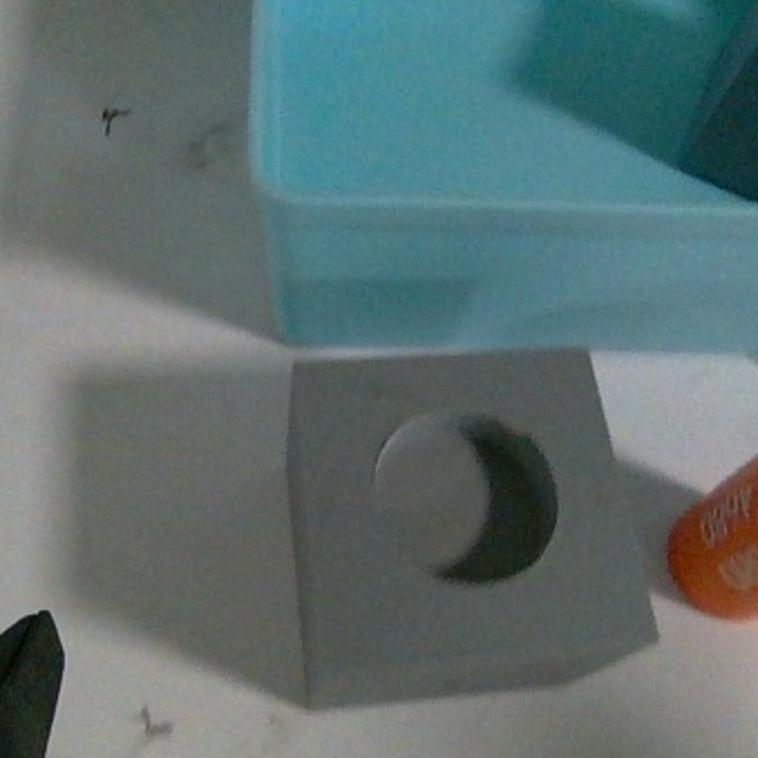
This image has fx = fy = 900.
- How far in front of the end effector tip, along its axis, is the blue box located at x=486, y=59?
- around 14.8in
- What left-right and up-down translation of the end effector aligns it with the blue box, leaving depth alone?
- right 2.7in, up 0.5in
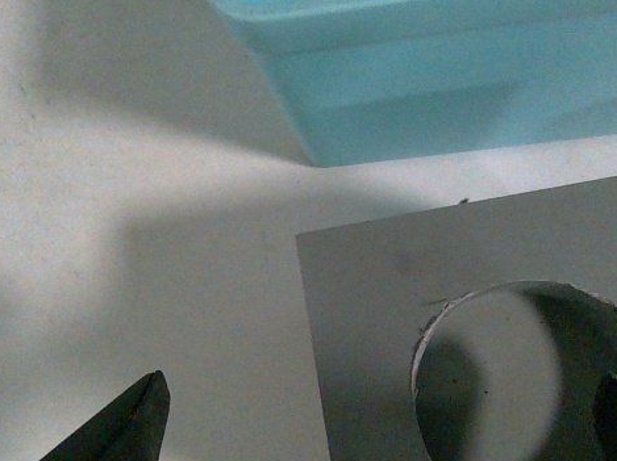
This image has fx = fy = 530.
- How far in front of the end effector tip, along its axis, is the blue box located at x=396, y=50?
- around 2.1in
- What left-right and up-down translation of the end effector aligns it with the blue box, leaving depth alone?
- right 0.3in, up 2.1in
